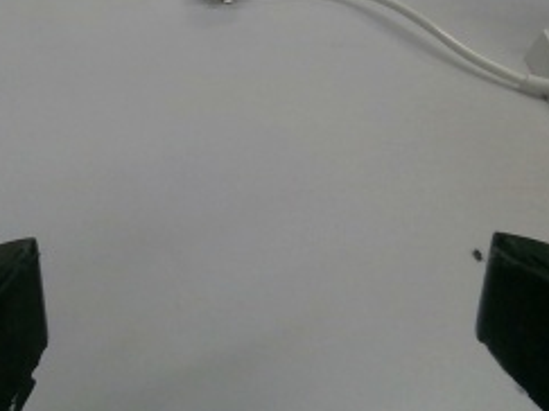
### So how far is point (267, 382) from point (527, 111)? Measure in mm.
About 280 millimetres apart.

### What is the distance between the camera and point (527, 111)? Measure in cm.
Depth: 35.4 centimetres.

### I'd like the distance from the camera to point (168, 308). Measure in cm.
The depth is 18.0 centimetres.

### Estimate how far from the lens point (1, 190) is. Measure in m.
Close to 0.202 metres.

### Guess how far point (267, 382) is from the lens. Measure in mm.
It's about 168 millimetres away.

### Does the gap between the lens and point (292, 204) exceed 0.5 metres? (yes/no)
no

